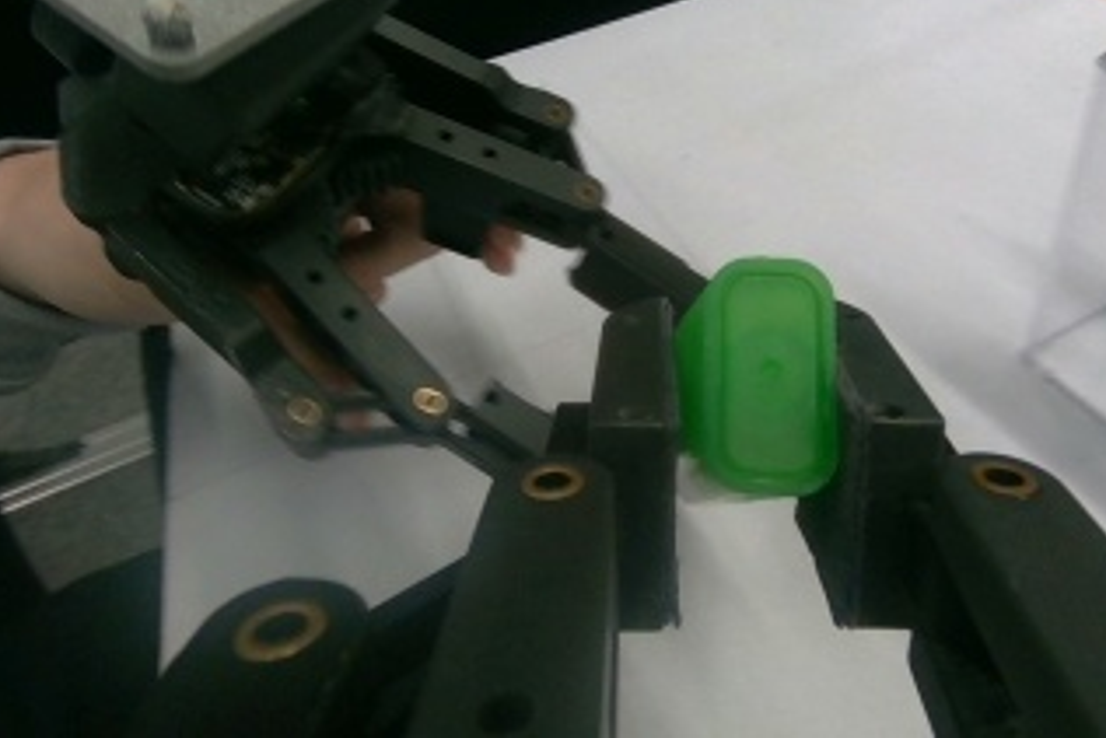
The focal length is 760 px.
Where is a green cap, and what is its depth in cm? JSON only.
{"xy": [761, 375], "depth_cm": 8.6}
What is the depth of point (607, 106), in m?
0.401
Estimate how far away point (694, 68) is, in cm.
41.9
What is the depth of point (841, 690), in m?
0.177
